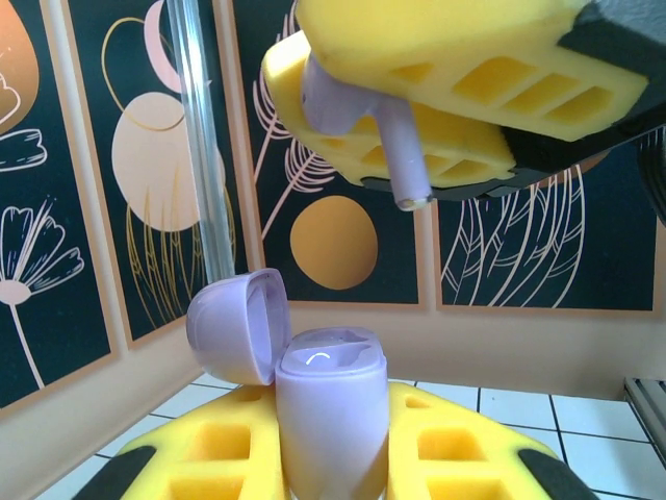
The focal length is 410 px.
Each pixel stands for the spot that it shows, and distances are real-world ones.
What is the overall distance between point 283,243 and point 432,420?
0.76 meters

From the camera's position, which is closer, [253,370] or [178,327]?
[253,370]

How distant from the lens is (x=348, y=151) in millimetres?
88

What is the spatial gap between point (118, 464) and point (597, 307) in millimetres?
731

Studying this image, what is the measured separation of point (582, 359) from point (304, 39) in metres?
0.74

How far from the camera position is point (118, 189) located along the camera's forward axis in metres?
0.66

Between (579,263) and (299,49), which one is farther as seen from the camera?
(579,263)

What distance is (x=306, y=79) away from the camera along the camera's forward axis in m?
0.07

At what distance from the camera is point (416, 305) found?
0.74 meters

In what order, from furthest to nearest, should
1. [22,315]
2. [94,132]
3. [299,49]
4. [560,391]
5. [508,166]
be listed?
[560,391] > [94,132] > [22,315] > [508,166] > [299,49]

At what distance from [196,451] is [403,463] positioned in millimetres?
34

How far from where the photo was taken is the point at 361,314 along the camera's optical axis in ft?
2.59

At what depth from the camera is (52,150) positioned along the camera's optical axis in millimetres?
559

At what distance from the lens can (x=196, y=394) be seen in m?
0.71

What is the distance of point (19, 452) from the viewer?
1.681ft

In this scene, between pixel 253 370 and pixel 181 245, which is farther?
pixel 181 245

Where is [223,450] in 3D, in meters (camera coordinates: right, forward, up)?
(-0.019, 0.074, -0.036)

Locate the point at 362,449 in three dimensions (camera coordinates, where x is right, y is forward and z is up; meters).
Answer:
(0.005, 0.069, -0.033)

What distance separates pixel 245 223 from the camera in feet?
2.77

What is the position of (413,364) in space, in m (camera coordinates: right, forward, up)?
(0.154, 0.766, -0.208)

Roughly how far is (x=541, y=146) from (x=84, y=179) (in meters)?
0.65

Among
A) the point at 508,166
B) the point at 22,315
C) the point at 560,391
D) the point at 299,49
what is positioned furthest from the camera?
the point at 560,391

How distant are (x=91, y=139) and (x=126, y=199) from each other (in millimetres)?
105
